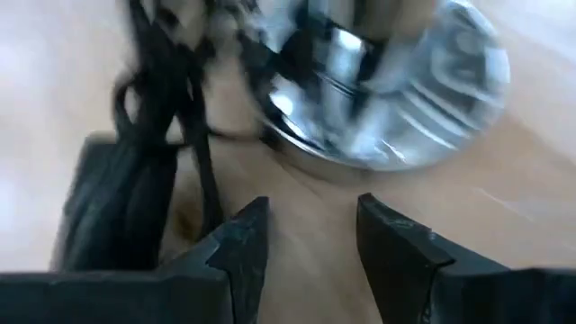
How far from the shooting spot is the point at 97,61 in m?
0.148

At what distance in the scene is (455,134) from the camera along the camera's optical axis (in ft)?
0.353

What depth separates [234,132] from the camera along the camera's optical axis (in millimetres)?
122

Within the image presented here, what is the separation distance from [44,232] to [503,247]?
0.167 metres

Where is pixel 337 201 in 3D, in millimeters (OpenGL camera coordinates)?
(18, -14, -106)

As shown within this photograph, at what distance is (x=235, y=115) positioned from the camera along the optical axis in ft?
0.411

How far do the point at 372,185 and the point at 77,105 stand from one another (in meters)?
0.139

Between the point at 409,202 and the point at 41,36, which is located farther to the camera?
the point at 41,36

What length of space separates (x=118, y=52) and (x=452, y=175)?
16.3 cm

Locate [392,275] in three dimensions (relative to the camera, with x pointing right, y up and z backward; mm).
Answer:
(28, -30, -78)

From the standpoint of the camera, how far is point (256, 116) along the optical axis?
4.86 inches

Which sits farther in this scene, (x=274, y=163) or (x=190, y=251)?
(x=274, y=163)

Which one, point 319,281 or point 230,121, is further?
point 230,121

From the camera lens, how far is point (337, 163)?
0.365ft

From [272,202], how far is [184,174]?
1.53 inches

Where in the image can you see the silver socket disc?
[387,85]

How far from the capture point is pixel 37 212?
120mm

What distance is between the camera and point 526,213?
95 millimetres
